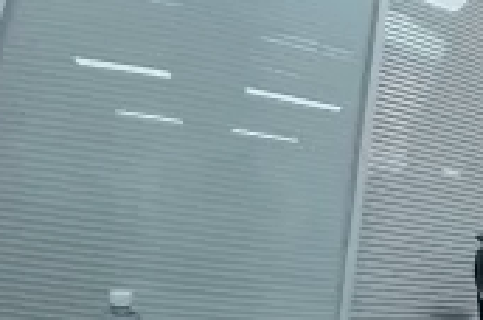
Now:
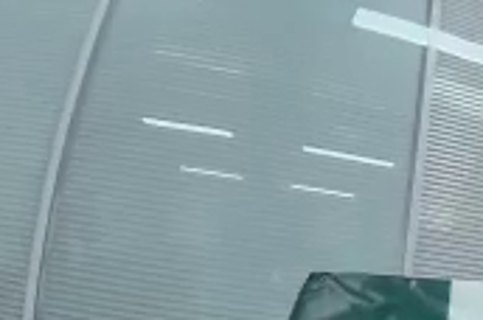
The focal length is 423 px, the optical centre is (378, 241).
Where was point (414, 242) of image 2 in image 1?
[363, 185]
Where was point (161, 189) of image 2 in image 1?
[89, 126]
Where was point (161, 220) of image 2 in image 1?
[89, 160]
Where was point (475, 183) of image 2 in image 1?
[428, 123]
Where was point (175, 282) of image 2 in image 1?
[106, 227]
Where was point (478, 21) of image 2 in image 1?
out of view
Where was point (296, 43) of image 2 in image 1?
out of view
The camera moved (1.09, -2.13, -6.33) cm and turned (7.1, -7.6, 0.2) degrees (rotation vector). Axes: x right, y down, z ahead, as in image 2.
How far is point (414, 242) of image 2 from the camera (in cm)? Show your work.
In image 1: (363, 185)
Lens distortion: small
Without the rotation = (363, 185) rotated by (-7.1, 7.6, -0.2) degrees = (419, 238)
Disparity in x = 419 - 414 = 5 px, too small to triangulate
Depth by eye ≈ 131.2 cm
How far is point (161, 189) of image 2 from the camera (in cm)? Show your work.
In image 1: (89, 126)
Lens distortion: too large to triangulate
Depth by eye ≈ 114.4 cm
